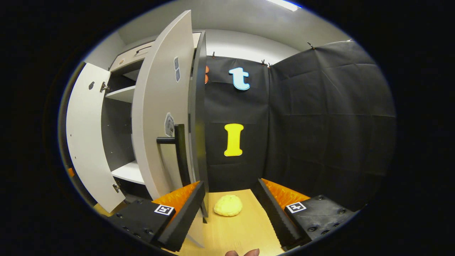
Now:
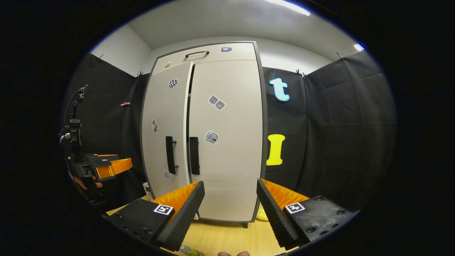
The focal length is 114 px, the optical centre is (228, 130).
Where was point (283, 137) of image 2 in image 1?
[241, 126]
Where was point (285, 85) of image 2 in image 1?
[246, 74]
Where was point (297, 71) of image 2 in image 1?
[262, 61]
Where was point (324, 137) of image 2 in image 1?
[287, 127]
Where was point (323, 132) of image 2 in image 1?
[286, 122]
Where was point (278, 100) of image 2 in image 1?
[237, 89]
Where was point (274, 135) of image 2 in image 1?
[231, 125]
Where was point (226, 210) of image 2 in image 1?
hidden
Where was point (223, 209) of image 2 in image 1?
hidden
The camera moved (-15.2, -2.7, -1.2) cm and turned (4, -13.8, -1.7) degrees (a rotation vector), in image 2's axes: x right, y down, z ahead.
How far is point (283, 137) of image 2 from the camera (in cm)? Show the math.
Same point in image 1: (241, 126)
Lens distortion: too large to triangulate
Estimated depth: about 98.6 cm
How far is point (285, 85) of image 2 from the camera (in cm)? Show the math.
Same point in image 1: (246, 74)
Lens distortion: too large to triangulate
Estimated depth: about 100.0 cm
